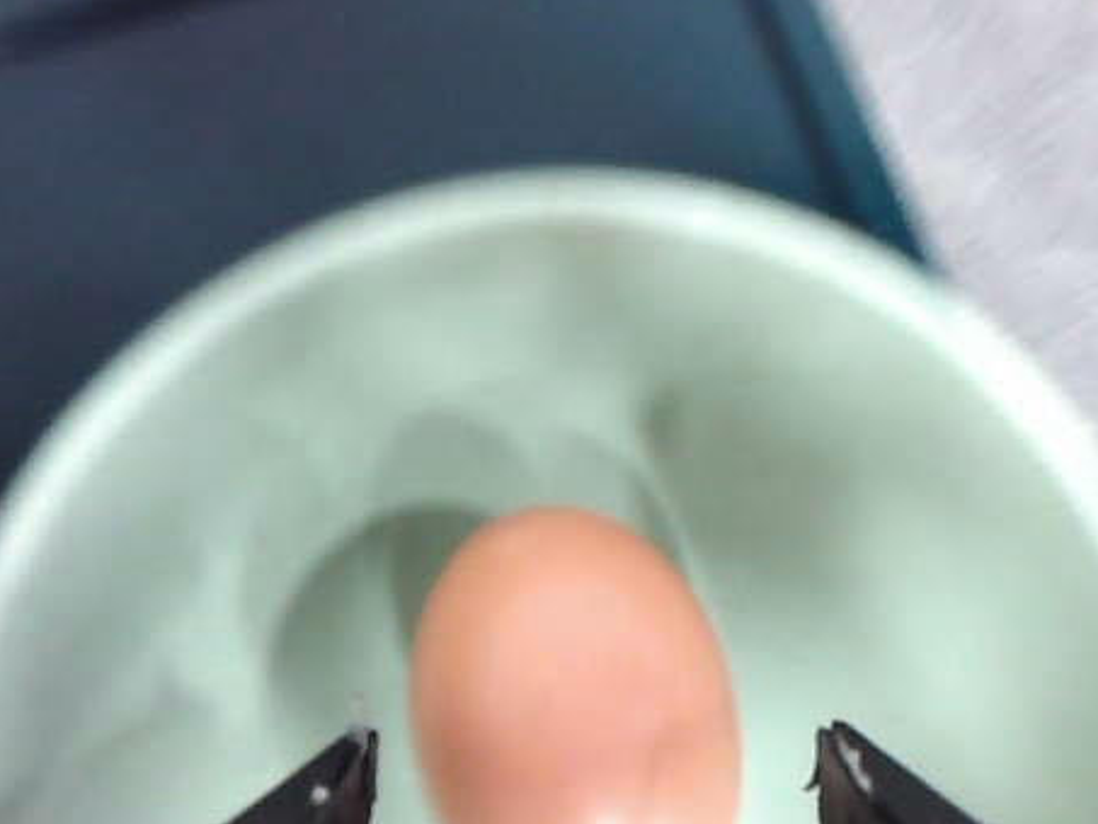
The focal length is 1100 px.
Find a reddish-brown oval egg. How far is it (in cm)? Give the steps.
Position in the image: (578, 728)
Endpoints: (413, 737), (740, 737)
Apparent size = 740 - 413 = 327 px
Actual size ≈ 4.4 cm
Distance = focal length × actual size / apparent size = 1100 × 4.4 / 327 = 14.8 cm
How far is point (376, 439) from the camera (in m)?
0.159
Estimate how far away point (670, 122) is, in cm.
18.8
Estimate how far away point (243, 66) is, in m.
0.179
